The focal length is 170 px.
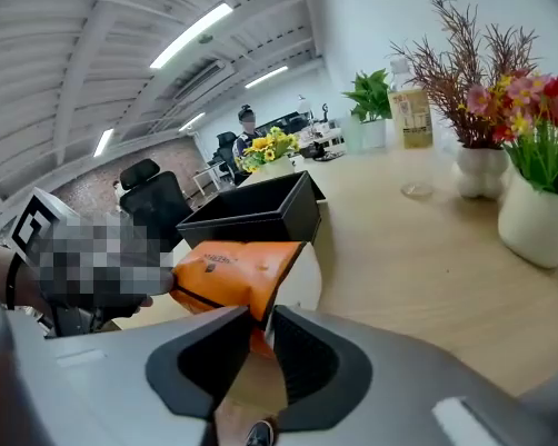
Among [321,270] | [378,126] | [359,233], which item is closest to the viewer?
[321,270]

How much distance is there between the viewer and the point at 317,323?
8.0cm

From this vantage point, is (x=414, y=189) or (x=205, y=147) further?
(x=205, y=147)

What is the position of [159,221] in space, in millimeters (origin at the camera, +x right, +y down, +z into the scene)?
(-984, -11, 1186)

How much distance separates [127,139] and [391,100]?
19.649 feet

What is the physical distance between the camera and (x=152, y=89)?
7.266 ft

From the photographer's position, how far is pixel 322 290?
178 millimetres

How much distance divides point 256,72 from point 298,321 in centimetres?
547.8

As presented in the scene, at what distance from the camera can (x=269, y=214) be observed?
0.546ft

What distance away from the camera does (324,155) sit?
0.707m

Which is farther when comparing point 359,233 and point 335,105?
point 335,105

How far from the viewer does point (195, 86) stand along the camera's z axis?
2873mm

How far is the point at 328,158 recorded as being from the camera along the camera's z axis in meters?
0.634

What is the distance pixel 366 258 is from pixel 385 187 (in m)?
0.202

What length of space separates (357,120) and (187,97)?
175.74 inches

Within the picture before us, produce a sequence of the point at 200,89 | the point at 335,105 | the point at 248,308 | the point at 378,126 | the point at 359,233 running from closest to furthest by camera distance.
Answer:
1. the point at 248,308
2. the point at 359,233
3. the point at 378,126
4. the point at 200,89
5. the point at 335,105

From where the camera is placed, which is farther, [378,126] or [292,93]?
[292,93]

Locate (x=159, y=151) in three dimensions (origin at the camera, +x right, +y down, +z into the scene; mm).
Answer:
(-3742, -2282, 4305)

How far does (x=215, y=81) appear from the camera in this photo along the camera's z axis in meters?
3.072

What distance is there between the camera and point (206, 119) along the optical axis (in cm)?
473.4

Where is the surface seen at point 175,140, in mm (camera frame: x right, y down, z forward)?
(-3431, -2783, 4653)

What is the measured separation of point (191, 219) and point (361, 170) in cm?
43.7

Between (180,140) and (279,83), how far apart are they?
12.041 ft
